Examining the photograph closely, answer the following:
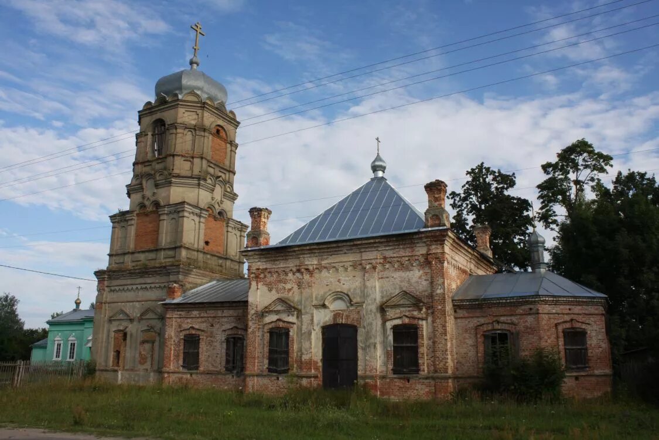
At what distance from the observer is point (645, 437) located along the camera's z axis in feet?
34.3

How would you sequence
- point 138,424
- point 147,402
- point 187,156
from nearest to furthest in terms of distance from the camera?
point 138,424 < point 147,402 < point 187,156

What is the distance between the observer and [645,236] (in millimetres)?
19516

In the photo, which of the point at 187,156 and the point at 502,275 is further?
the point at 187,156

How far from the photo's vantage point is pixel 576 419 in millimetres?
12453

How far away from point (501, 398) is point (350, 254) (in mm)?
6155

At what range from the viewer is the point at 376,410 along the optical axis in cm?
1442

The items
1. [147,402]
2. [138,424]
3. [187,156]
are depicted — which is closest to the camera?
[138,424]

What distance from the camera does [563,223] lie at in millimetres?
23484

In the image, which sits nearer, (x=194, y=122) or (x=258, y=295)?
(x=258, y=295)

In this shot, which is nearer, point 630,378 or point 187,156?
point 630,378

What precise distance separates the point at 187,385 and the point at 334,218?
8.41 metres

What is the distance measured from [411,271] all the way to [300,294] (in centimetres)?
388

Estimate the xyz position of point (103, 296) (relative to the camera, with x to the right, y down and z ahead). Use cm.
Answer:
(-1057, 357, 2645)

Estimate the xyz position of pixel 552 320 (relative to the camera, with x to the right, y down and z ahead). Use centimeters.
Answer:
(647, 290, 1644)

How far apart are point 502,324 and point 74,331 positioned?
31529 mm

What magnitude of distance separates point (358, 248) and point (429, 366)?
422 centimetres

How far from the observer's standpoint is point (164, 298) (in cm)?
2478

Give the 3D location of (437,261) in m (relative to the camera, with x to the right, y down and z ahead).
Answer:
(3.22, 1.24, 16.81)

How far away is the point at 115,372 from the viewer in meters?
24.7

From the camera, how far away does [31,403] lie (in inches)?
663

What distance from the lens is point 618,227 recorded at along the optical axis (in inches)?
797

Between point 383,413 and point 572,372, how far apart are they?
5917 millimetres
